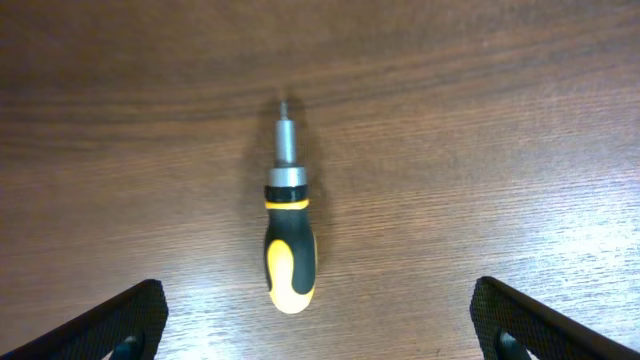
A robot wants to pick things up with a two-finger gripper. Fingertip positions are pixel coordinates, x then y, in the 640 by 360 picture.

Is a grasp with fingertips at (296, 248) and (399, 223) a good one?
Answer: No

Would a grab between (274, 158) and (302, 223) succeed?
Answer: No

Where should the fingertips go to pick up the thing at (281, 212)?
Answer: [[250, 210], [332, 210]]

